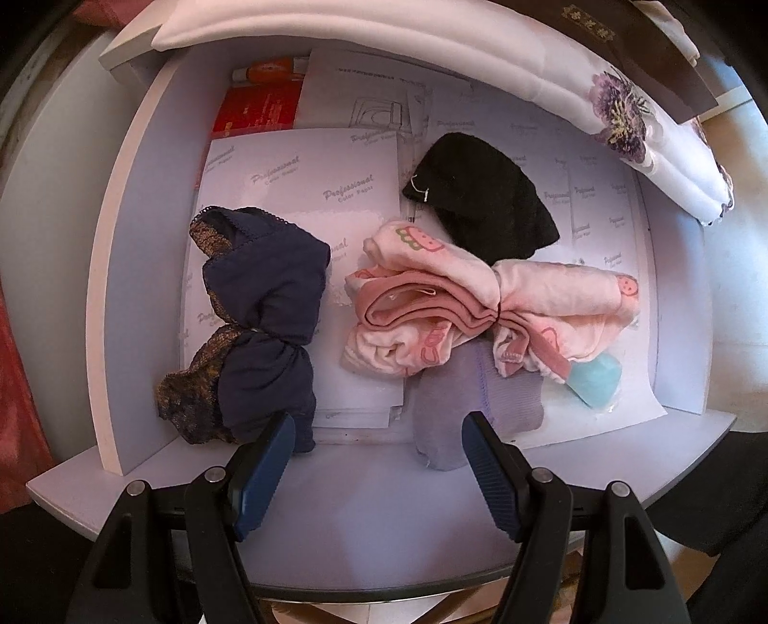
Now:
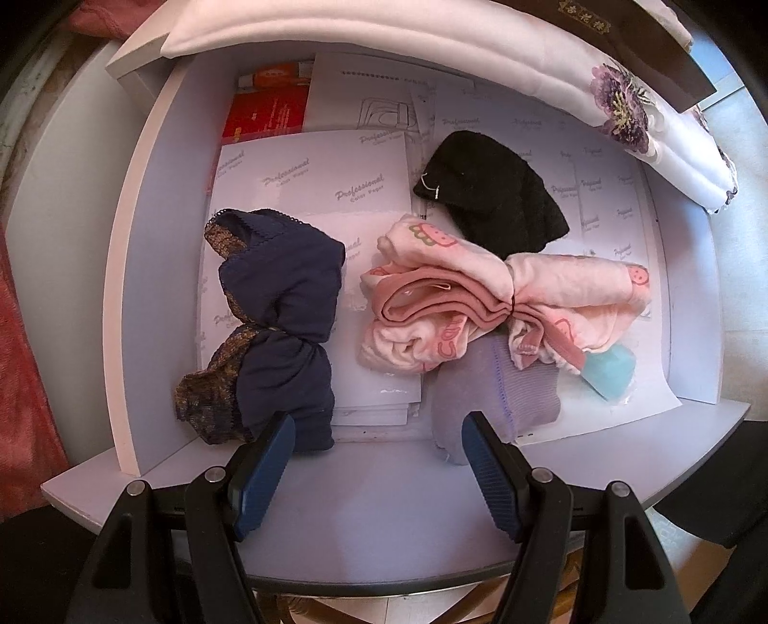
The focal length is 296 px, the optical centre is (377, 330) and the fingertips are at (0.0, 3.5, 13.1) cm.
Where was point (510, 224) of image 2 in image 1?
[500, 232]
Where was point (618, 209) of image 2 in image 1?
[610, 216]
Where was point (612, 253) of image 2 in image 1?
[602, 261]
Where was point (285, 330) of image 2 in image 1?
[267, 332]
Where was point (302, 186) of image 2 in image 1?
[291, 184]
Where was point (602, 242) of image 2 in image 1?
[592, 249]
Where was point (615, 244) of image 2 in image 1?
[605, 252]
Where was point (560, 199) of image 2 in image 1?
[552, 206]
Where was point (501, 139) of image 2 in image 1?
[495, 143]
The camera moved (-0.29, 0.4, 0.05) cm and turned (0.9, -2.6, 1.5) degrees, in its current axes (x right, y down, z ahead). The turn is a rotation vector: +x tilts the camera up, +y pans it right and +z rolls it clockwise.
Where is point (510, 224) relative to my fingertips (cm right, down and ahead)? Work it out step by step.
In image 1: (500, 232)
Lens distortion: too large to triangulate
Depth ~ 16.1 cm
Right of the camera ~ 8.2 cm
Down from the camera ~ -6.5 cm
Offset = (right, down, depth) - fingertips = (8.2, -6.5, 16.1) - (0.0, 3.5, 13.1) = (8.2, -10.0, 3.0) cm
Between the fingers? no
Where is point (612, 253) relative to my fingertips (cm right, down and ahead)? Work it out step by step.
In image 1: (602, 261)
Lens distortion: too large to triangulate
Depth ~ 18.3 cm
Right of the camera ~ 19.7 cm
Down from the camera ~ -6.5 cm
Offset = (right, down, depth) - fingertips = (19.7, -6.5, 18.3) - (0.0, 3.5, 13.1) = (19.7, -10.0, 5.2) cm
Between the fingers? no
